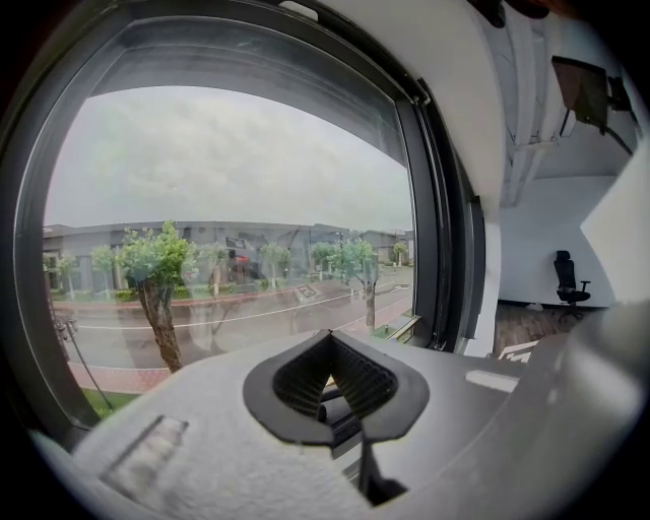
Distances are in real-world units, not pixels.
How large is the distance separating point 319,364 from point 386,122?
1.734ft

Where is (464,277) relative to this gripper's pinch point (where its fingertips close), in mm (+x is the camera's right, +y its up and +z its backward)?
(338, -2, -196)

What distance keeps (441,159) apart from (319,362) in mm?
502

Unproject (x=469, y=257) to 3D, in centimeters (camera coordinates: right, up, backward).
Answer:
(36.7, -0.4, -30.8)

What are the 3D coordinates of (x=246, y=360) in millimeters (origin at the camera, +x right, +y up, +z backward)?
(-41, -53, -64)

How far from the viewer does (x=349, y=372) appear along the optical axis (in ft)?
0.258

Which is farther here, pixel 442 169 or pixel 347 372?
pixel 442 169

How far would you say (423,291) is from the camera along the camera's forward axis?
1.184 feet

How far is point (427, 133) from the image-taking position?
12.12 inches

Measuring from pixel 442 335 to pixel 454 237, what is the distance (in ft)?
0.851

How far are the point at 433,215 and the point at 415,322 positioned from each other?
28.5 cm

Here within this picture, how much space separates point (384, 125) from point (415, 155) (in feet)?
0.393

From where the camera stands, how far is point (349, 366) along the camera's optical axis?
0.079 metres

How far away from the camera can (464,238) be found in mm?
305

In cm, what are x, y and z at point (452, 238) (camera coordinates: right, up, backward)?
(31.5, 4.4, -31.9)

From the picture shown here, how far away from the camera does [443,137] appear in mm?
305

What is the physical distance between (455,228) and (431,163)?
18.1cm

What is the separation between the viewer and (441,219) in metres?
0.318

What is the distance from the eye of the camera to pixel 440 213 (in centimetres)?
31.8

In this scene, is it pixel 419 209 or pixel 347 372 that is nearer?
pixel 347 372

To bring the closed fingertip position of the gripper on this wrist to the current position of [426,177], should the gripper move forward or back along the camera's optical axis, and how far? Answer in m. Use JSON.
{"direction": "forward", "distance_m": 0.223}

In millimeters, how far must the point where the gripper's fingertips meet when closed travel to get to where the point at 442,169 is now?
445

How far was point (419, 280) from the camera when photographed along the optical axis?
36.9cm
